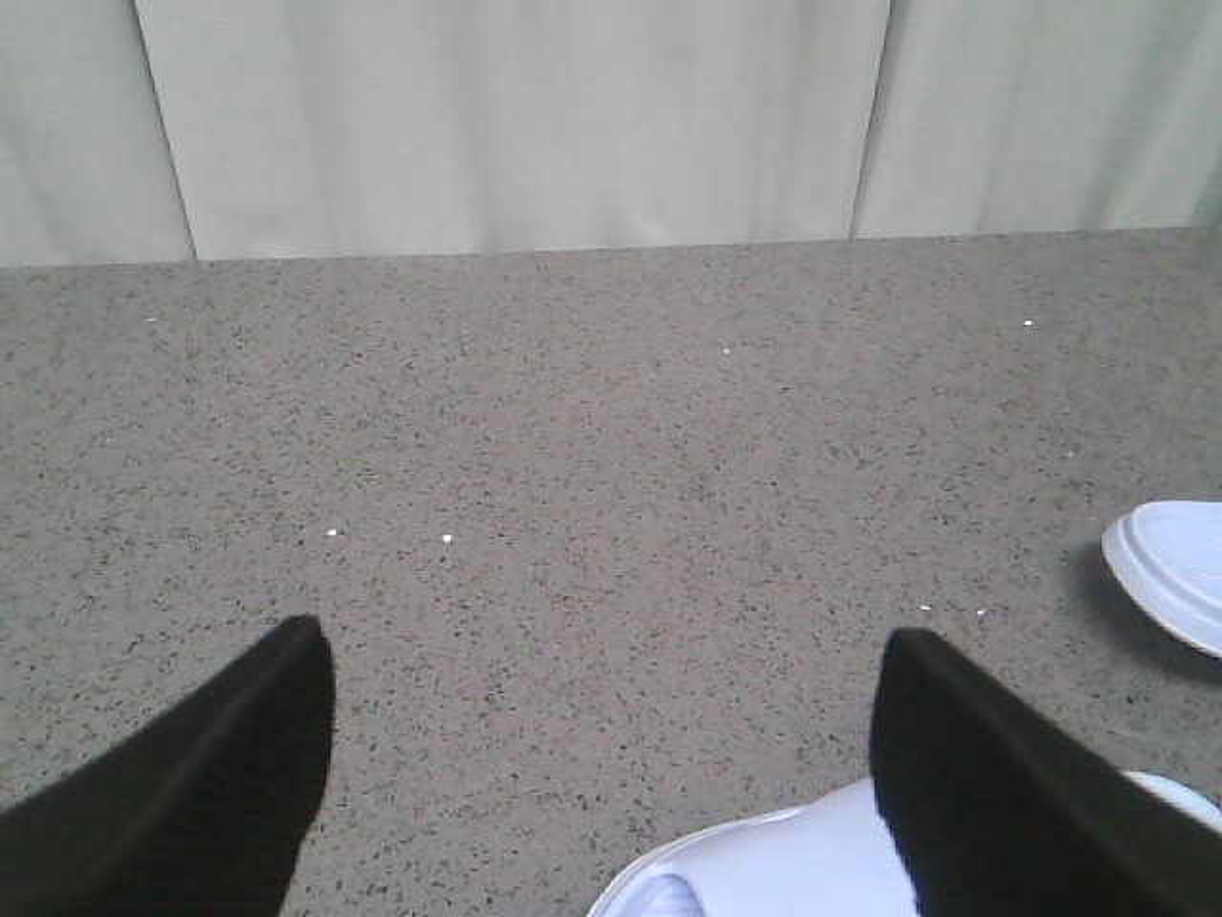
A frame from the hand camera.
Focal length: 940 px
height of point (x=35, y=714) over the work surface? about 0.0cm
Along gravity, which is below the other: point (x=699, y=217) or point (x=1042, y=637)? point (x=1042, y=637)
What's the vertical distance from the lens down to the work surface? about 34.2cm
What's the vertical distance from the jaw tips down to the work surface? about 23.9cm
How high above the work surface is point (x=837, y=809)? about 4.4cm
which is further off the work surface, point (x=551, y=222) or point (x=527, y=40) point (x=527, y=40)
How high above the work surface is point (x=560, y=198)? about 3.7cm
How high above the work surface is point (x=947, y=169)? about 5.3cm
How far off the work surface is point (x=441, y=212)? about 2.9cm
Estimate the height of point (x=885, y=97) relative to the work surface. about 10.4cm
